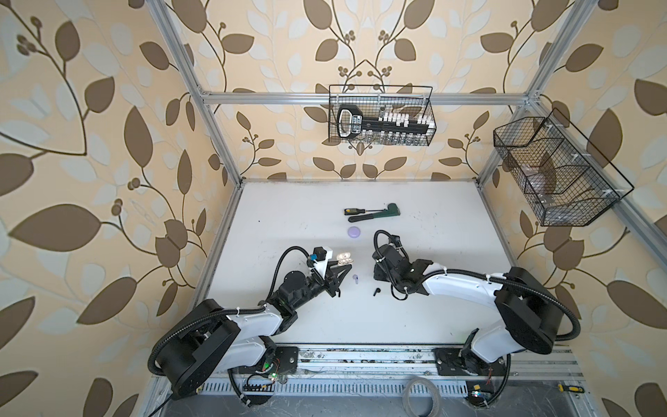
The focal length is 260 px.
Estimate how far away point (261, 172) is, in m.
1.23
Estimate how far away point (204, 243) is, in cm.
98.4
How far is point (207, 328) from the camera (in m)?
0.49
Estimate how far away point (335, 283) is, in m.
0.74
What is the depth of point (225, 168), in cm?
118.2
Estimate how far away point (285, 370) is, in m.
0.73
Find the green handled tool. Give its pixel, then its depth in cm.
(358, 214), 109.1 cm
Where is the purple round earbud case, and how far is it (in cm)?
(354, 231), 104.0 cm
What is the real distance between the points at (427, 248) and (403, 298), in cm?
32.8
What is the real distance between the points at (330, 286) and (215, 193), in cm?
69.3
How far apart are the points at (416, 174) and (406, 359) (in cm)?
78.8
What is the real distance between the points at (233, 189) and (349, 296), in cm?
78.9
